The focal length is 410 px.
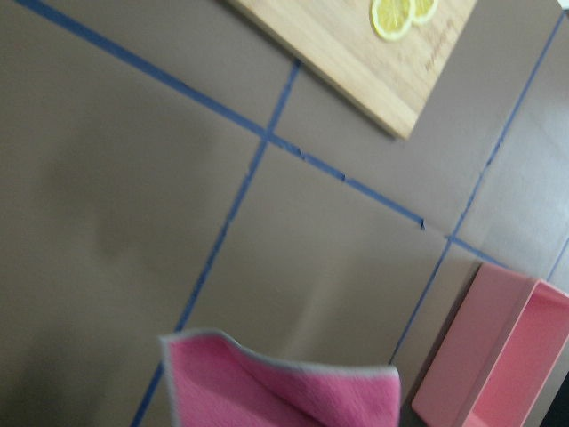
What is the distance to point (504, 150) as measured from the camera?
689 millimetres

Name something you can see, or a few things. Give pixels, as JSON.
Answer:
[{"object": "cloth", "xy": [276, 382]}]

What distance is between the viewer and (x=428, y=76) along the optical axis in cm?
52.8

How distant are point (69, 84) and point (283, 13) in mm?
207

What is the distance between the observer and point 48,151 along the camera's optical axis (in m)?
0.35

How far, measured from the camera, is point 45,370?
403 mm

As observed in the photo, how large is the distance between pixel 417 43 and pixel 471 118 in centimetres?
18.0

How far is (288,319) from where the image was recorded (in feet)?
1.80

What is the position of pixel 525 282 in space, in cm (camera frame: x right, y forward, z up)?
(39.7, 68.0, -11.0)

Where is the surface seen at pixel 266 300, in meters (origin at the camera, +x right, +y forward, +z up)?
(-0.023, 0.519, -0.106)

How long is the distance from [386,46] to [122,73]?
0.29 m

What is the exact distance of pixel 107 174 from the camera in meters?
0.38

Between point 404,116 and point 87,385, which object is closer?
point 87,385

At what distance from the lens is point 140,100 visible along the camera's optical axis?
1.229 feet

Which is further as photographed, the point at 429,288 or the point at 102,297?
the point at 429,288

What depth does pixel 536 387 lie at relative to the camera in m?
0.82

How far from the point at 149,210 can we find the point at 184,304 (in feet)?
0.39
